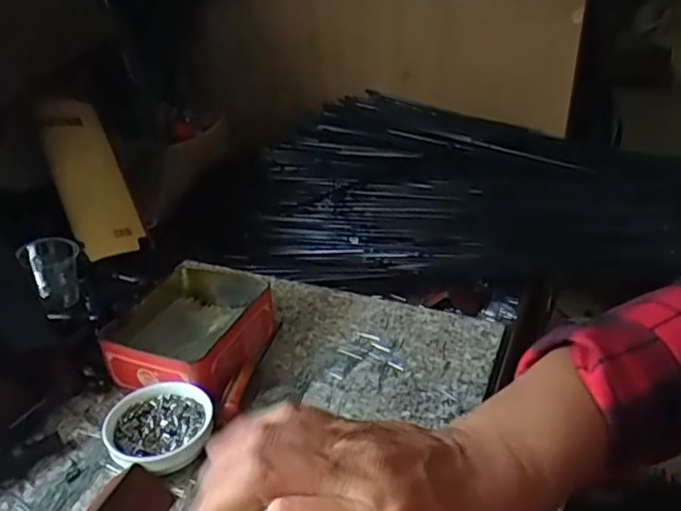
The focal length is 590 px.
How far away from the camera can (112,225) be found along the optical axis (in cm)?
65.9

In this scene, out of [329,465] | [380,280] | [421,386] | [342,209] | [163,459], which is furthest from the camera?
[342,209]

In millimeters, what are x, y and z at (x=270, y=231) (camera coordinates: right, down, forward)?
(-85, -29, 717)

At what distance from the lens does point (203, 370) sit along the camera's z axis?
43.5 centimetres

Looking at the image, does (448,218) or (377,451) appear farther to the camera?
(448,218)

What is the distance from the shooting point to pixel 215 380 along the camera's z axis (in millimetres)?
449

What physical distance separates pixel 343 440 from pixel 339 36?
80.9 cm

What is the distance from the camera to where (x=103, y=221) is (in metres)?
0.661

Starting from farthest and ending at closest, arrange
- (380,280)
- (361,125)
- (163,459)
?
(361,125) > (380,280) > (163,459)

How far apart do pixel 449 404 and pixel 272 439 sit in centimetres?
24.9

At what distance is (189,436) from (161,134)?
449 mm

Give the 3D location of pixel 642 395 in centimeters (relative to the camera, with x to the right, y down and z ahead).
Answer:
(15.0, 6.9, 29.3)

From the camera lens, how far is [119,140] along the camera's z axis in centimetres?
72.2

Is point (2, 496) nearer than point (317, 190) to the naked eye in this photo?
Yes

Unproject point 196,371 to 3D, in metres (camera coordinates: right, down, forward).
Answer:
(-0.106, 0.085, 0.434)

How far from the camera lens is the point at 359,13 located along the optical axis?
82.7 centimetres

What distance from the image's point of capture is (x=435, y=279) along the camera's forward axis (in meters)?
0.600

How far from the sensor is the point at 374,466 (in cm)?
22.5

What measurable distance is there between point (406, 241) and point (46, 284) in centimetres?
34.7

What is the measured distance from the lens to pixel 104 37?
72.0 cm

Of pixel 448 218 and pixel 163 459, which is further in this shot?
pixel 448 218

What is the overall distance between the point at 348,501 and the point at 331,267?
44.1 cm

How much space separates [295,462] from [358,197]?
0.497 m
